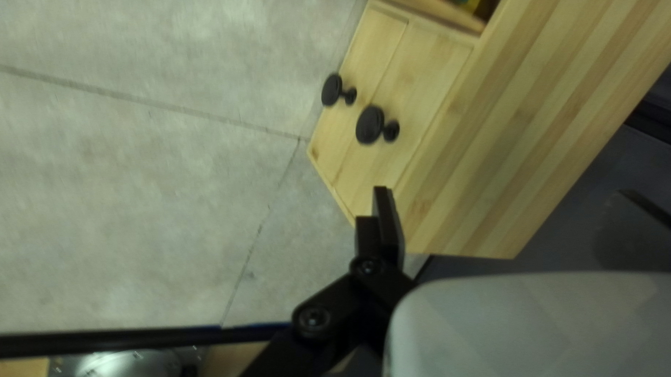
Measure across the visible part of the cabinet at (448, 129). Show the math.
Real size ≈ 26.8 cm
Endpoints: (315, 129), (617, 129)
Size in pixels = 617 − 315 = 302 px
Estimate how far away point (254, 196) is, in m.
0.423
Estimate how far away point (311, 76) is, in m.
0.367
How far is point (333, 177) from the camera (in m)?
0.348
